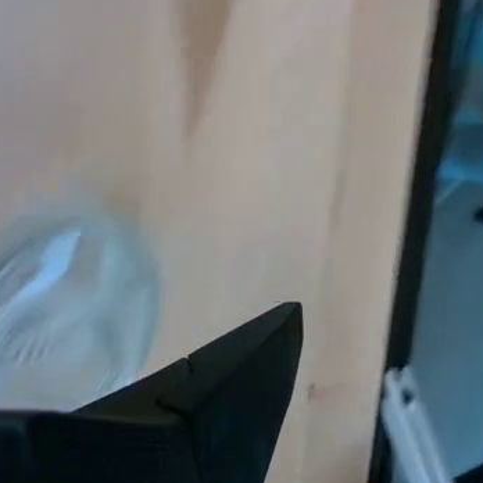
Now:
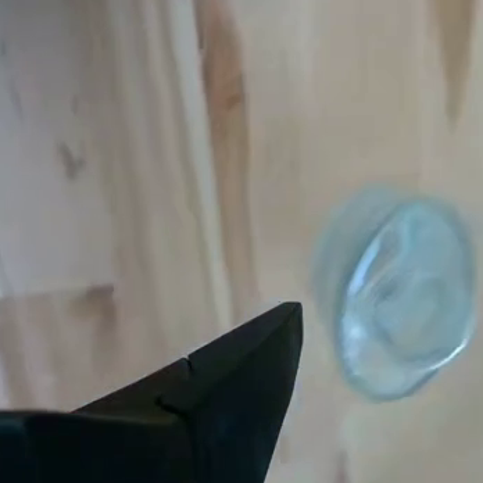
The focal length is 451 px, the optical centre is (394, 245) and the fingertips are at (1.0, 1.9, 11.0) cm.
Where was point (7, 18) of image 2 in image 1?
out of view
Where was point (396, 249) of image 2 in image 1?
[43, 271]
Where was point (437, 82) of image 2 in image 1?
[176, 85]
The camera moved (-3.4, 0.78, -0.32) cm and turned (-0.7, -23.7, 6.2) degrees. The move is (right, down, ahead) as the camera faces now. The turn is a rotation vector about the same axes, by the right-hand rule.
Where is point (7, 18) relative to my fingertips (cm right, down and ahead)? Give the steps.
Same point in image 1: out of view, so can't triangulate
Depth by eye ≈ 15.6 cm
Right of the camera = (x − centre x) × depth ÷ focal length = (7 − 394) × 15.6 ÷ 451 = -13.4 cm
Down from the camera = (y − centre y) × depth ÷ focal length = (18 − 245) × 15.6 ÷ 451 = -7.9 cm
Offset = (right, down, depth) − fingertips = (-13.4, -7.9, 15.6) − (1.0, 1.9, 11.0) = (-14.4, -9.8, 4.6) cm
Between the fingers? no
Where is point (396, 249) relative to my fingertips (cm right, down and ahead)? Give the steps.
Same point in image 1: (43, 271)
Lens distortion: small
Corrected for the turn = (43, 271) rotated by (0.7, 23.7, -6.2) degrees = (283, 283)
Disparity in x = 283 − 396 = -113 px
Pixels from centre = 283 − 394 = -111 px
Depth = (focal length × move right − pixels from centre × move ahead) ÷ disparity = (451 × (-3.4) − (-111) × (-0.32)) ÷ (-113) = (-1533.4 − 35.52) ÷ (-113) = -1568.92 ÷ (-113) = 13.9 cm
Right of the camera = (x − centre x) × depth ÷ focal length = (396 − 394) × 13.9 ÷ 451 = 0.1 cm
Down from the camera = (y − centre y) × depth ÷ focal length = (249 − 245) × 13.9 ÷ 451 = 0.1 cm
Offset = (right, down, depth) − fingertips = (0.1, 0.1, 13.9) − (1.0, 1.9, 11.0) = (-0.9, -1.8, 2.9) cm
Between the fingers? no
